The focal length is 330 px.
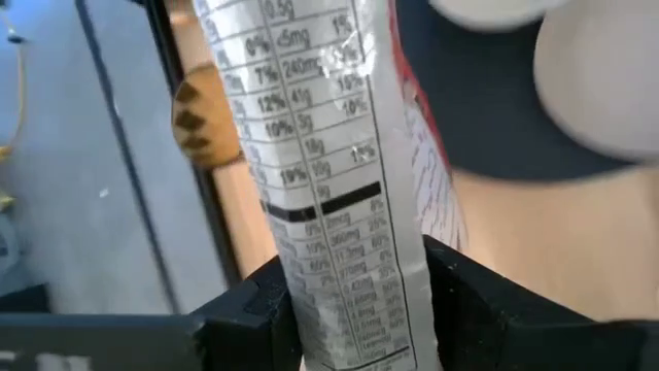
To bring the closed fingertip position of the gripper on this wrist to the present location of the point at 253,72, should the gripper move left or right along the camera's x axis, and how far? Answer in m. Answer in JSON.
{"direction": "left", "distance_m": 0.023}

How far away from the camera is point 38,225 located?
2145 millimetres

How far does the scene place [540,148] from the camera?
0.327m

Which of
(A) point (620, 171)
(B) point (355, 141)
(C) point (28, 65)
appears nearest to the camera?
(B) point (355, 141)

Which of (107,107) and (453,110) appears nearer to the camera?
(453,110)

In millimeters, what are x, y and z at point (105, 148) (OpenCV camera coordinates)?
(-1259, -222, 1830)

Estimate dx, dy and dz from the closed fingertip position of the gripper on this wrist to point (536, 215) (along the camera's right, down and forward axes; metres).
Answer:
(0.198, 0.008, 0.227)

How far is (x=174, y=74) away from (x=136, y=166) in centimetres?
150.0

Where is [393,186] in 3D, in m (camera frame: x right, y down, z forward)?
(0.012, -0.001, 0.064)

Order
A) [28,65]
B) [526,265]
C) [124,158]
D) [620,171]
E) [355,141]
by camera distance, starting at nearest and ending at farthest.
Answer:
[355,141]
[620,171]
[526,265]
[124,158]
[28,65]

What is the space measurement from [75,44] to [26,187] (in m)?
1.025

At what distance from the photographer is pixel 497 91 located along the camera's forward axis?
1.104 feet

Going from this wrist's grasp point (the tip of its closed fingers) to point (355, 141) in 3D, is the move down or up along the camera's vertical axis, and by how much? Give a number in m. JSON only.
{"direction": "up", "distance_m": 0.027}

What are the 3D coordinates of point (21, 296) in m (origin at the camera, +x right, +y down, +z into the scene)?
(-1.959, 0.674, 2.076)

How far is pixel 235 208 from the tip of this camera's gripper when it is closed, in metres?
0.403

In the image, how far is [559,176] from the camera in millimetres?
322

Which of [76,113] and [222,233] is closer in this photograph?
[222,233]

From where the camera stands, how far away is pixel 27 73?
6.616ft

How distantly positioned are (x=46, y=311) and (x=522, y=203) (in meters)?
2.866

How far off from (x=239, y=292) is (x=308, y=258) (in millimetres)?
16

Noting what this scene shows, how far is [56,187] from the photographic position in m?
2.035

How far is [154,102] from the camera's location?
165.1 cm

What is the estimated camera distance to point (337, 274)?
65 millimetres

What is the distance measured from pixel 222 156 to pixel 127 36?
1.841m

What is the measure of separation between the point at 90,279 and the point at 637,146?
8.255 feet

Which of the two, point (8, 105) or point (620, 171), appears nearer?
point (620, 171)

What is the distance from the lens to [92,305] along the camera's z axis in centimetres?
202.2
